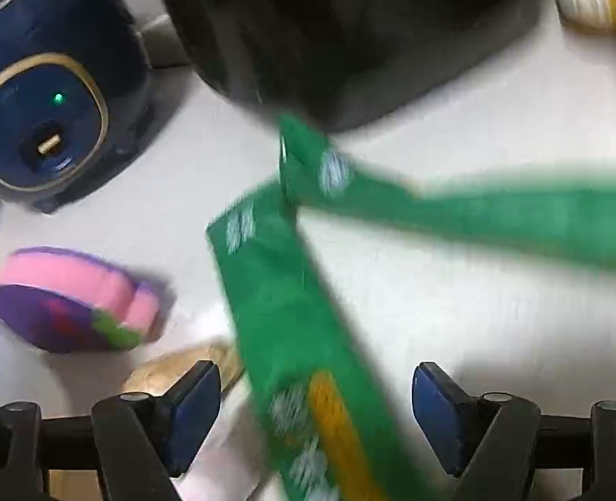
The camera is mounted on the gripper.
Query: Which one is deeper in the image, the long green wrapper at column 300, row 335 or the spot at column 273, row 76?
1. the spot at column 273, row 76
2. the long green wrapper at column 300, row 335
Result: 1
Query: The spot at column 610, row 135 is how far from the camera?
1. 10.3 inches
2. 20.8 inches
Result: 1
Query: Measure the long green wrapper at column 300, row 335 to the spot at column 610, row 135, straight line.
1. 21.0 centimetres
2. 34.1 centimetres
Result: 1
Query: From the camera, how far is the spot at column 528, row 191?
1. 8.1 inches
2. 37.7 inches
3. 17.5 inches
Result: 1
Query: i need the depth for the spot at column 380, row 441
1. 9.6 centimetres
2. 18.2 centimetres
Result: 2
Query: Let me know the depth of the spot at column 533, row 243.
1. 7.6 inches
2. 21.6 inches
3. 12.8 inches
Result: 1
